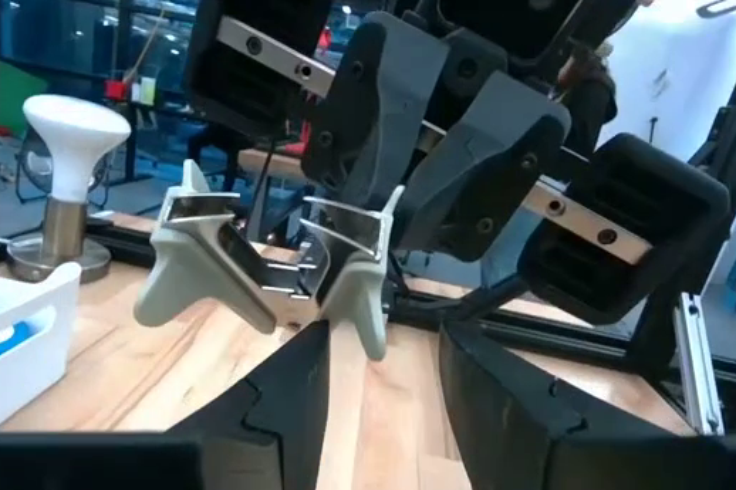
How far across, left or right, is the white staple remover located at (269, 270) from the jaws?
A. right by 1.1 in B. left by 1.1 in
B. left by 1.1 in

